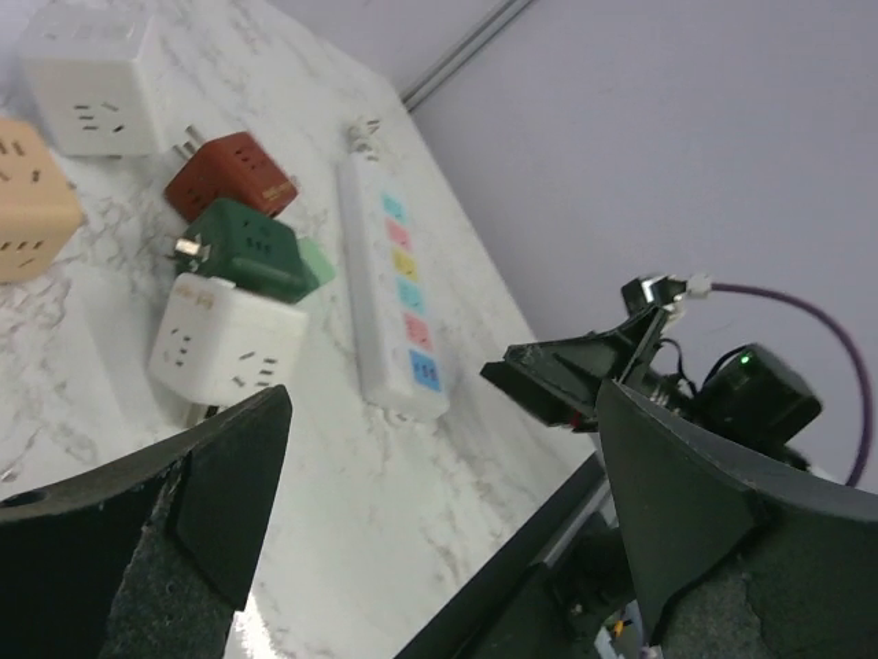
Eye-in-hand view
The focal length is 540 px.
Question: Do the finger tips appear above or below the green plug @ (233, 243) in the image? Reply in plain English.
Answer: In the image, the finger tips are below the green plug @ (233, 243).

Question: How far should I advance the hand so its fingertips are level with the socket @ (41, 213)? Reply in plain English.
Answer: Estimated 100 mm.

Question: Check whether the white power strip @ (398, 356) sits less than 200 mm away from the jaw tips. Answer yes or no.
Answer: No

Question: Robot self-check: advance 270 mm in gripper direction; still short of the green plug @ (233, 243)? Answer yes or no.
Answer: No

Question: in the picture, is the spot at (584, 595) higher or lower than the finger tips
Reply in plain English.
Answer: In the picture, the spot at (584, 595) appears lower than the finger tips.

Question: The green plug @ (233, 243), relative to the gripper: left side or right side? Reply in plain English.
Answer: Pretty sure it's left.

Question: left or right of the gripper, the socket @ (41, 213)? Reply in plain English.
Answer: From what I can see, left.

